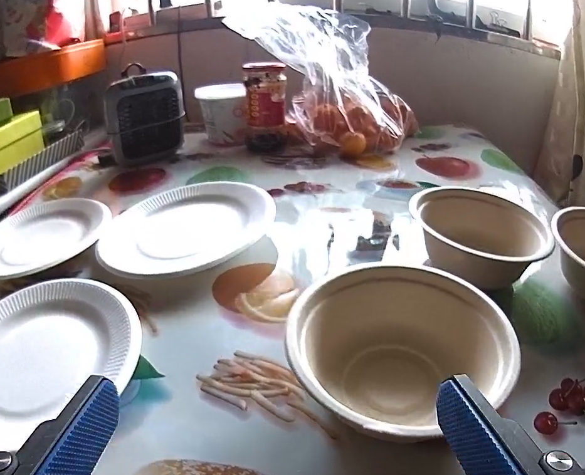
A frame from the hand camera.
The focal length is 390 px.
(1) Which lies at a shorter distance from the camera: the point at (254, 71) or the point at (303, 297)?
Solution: the point at (303, 297)
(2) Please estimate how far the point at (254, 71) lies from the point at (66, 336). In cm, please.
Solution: 42.4 cm
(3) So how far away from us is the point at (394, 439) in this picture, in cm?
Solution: 14.6 cm
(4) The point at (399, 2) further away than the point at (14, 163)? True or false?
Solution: true
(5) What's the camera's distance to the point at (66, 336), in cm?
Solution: 25.0 cm
